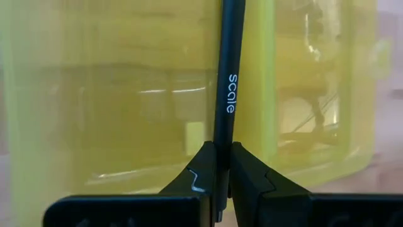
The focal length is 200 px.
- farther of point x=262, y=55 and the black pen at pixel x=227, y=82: point x=262, y=55
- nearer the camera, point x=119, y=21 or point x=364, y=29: point x=119, y=21
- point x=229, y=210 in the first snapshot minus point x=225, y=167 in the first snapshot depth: 8.2 centimeters
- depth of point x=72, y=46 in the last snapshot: 12.8 centimeters
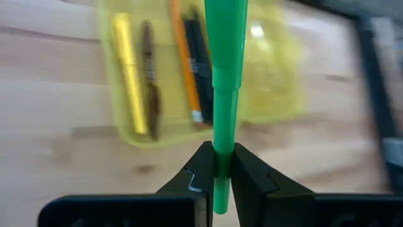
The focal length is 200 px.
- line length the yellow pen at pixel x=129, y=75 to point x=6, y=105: 10.8 centimeters
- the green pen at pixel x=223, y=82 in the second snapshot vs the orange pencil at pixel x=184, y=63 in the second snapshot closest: the green pen
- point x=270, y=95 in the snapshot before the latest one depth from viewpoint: 18.5 centimeters
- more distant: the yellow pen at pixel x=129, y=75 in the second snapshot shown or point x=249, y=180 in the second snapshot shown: the yellow pen at pixel x=129, y=75 in the second snapshot shown
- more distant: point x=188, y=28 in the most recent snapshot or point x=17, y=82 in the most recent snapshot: point x=188, y=28 in the most recent snapshot
